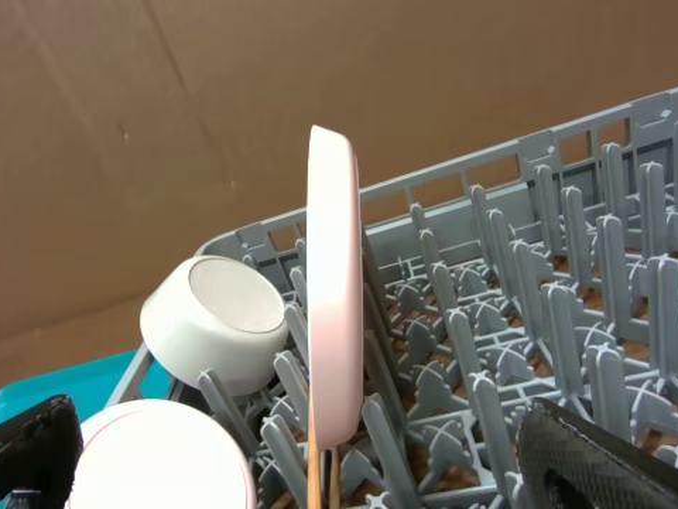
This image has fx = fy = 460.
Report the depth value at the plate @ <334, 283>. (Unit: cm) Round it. 19 centimeters
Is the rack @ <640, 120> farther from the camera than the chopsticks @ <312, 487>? yes
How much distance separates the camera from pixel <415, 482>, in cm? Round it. 27 centimeters
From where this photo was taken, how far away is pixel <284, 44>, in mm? 516 millimeters
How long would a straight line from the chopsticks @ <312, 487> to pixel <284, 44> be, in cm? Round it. 46 centimeters
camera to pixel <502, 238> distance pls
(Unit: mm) 354 millimeters
